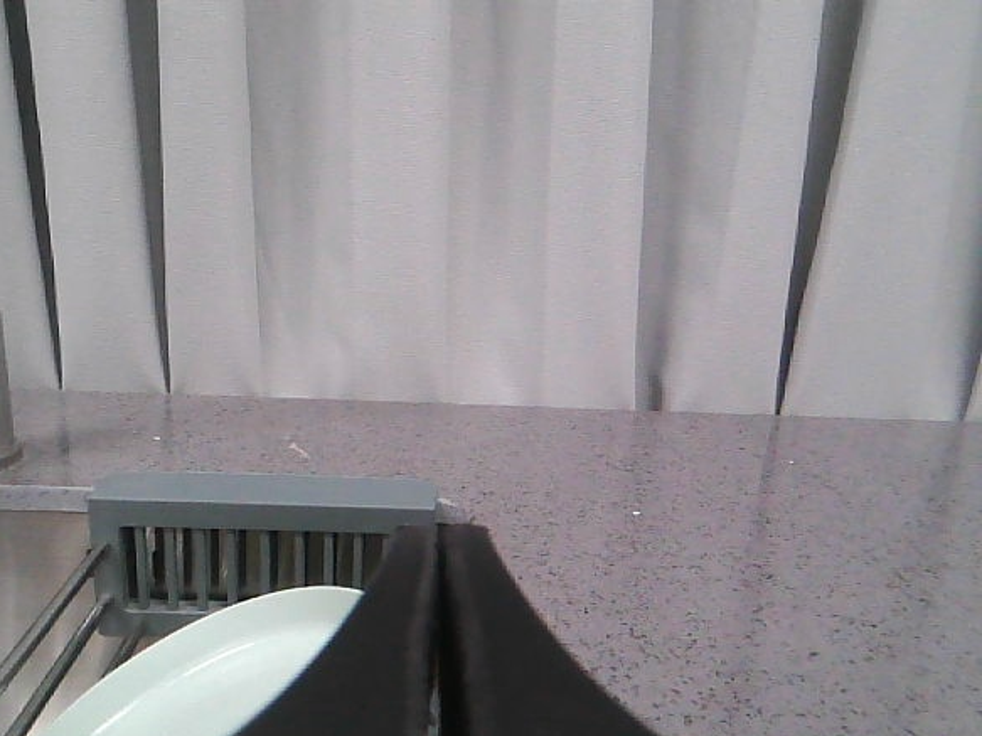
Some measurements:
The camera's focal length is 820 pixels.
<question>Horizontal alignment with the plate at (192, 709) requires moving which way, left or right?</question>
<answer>Left</answer>
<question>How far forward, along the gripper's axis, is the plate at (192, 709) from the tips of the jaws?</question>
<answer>Approximately 0.193 meters</answer>
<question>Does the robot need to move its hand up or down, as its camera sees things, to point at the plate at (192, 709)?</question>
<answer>Down</answer>
